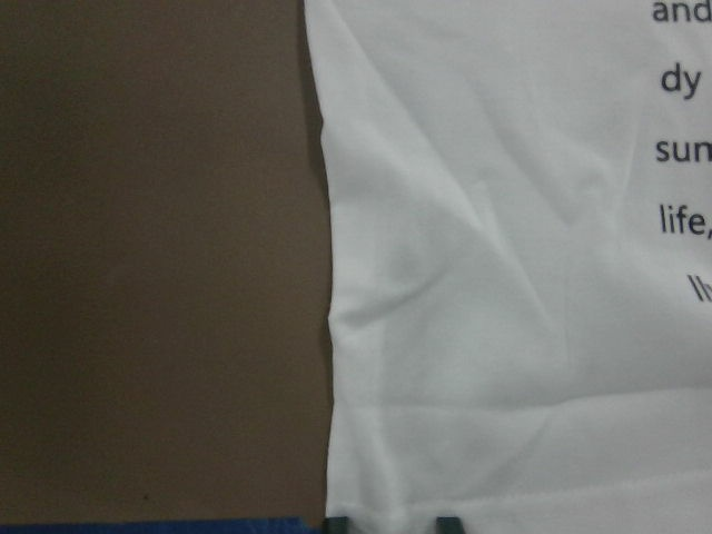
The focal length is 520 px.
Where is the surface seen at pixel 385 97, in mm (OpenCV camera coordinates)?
(9, -52, 157)

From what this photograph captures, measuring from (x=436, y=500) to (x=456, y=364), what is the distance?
0.132 ft

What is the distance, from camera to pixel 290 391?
6.02 inches

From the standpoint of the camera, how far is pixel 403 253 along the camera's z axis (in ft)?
0.507

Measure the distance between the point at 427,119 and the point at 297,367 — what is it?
0.084 m

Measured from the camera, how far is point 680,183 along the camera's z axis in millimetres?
160

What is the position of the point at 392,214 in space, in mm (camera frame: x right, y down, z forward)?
(11, -17, 155)

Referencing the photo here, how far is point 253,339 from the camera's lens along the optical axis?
0.502 feet

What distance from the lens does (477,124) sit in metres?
0.158

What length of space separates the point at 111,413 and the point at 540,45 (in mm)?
170

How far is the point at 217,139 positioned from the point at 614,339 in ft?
0.437

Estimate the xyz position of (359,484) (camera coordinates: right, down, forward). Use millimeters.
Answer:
(1, 63, 151)

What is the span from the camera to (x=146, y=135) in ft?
0.508

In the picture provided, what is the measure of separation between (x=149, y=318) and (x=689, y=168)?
0.560ft

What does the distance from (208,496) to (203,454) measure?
0.012 metres

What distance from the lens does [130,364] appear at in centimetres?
15.1

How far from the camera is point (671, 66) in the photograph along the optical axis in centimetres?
16.2

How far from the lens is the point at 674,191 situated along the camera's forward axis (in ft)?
0.524
